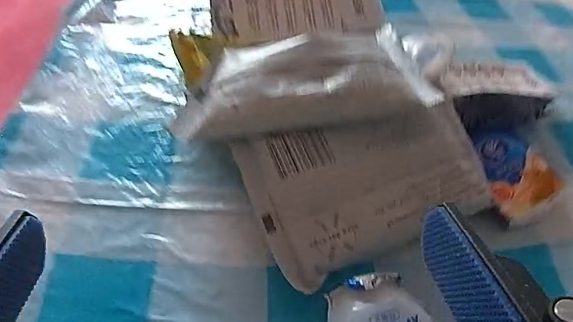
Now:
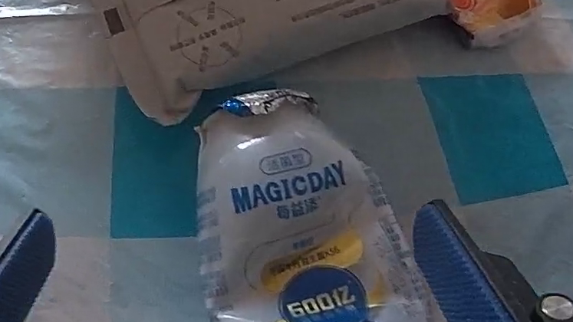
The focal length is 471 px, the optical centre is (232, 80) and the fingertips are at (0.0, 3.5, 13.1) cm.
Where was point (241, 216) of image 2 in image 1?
out of view
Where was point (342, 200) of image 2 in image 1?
out of view
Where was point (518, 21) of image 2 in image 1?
[545, 204]
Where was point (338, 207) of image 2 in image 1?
out of view
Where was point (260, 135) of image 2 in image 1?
[368, 301]
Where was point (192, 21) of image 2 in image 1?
[323, 227]
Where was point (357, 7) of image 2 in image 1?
[430, 212]
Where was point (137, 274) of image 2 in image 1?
out of view
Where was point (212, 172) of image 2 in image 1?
out of view
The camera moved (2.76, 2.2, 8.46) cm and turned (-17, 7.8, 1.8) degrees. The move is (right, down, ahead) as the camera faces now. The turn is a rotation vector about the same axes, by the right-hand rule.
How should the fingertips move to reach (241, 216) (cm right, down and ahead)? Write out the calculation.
Same point in image 1: out of view, so can't triangulate
Estimated depth ~ 11.4 cm
Right of the camera = (x - centre x) * depth / focal length = (241 - 232) * 11.4 / 471 = 0.2 cm
Down from the camera = (y - centre y) * depth / focal length = (216 - 80) * 11.4 / 471 = 3.3 cm
From the fingertips = (right, down, depth) - fingertips = (0.2, 3.3, 11.4) - (0.0, 3.5, 13.1) = (0.2, -0.2, -1.7) cm
If I closed now, would that point be between the fingertips? yes
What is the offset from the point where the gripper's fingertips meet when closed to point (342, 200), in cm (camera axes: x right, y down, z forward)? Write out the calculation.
Same point in image 1: out of view, so can't triangulate
Estimated depth ~ 11.8 cm
Right of the camera ~ 2.9 cm
Down from the camera ~ 3.1 cm
From the fingertips = (right, down, depth) - fingertips = (2.9, 3.1, 11.8) - (0.0, 3.5, 13.1) = (2.9, -0.4, -1.3) cm
If I closed now, would that point be between the fingertips? maybe
